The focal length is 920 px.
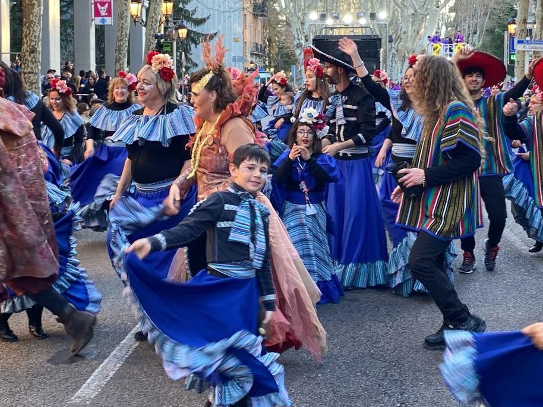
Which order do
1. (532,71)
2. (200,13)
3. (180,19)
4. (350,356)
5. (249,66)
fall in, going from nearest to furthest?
(350,356), (532,71), (249,66), (180,19), (200,13)

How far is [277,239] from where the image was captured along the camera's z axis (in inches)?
213

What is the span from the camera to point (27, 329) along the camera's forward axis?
22.8 feet

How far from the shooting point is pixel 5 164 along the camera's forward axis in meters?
5.84

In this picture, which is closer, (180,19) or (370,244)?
(370,244)

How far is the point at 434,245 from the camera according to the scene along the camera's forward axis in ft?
20.0

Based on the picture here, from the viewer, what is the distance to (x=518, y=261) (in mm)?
9245

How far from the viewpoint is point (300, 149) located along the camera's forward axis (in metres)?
6.63

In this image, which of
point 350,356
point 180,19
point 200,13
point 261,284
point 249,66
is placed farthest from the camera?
point 200,13

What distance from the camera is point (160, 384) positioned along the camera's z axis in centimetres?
559

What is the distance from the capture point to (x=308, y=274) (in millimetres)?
5610

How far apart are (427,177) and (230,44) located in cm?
6760

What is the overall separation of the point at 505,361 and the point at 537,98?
5.67 meters

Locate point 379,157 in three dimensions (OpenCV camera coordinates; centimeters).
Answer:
(93, -39, 792)

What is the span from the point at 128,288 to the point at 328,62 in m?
3.72

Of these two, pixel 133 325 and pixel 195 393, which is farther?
pixel 133 325

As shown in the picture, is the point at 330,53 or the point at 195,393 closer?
the point at 195,393

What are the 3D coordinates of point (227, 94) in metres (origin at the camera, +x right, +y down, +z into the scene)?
(-0.28, -0.71, 5.94)

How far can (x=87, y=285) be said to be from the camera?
6553 millimetres

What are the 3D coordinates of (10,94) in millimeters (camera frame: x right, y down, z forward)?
(-1989, -835, 7127)

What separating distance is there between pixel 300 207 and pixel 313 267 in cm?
48

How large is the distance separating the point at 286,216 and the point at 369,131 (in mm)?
1053

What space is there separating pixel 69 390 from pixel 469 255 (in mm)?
4610
